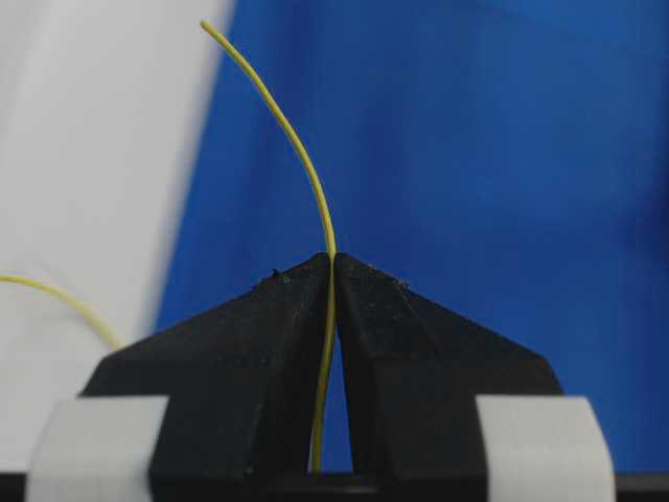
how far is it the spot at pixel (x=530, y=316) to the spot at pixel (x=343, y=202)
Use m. It comes to 0.118 meters.
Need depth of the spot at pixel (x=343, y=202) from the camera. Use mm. 332 millimeters from the camera.
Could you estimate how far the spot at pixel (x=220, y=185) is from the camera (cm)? Roughly 31.2 centimeters.
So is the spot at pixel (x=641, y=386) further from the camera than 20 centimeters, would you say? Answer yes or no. Yes.
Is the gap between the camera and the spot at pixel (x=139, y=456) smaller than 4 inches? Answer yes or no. Yes.
